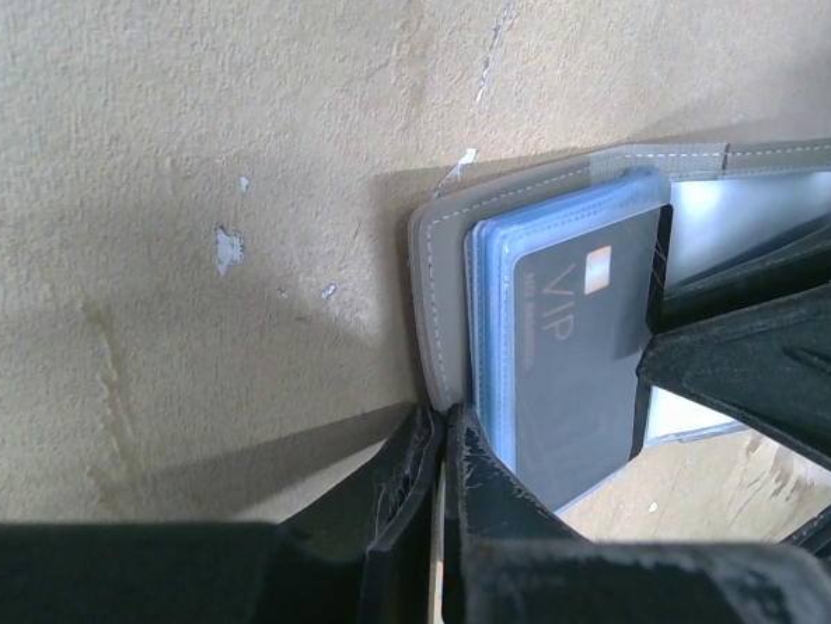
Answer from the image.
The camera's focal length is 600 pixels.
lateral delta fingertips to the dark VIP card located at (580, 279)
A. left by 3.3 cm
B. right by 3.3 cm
B. right by 3.3 cm
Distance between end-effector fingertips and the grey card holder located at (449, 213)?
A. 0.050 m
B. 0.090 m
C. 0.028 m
A. 0.050 m
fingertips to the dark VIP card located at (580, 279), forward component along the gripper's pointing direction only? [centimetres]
2.6 cm
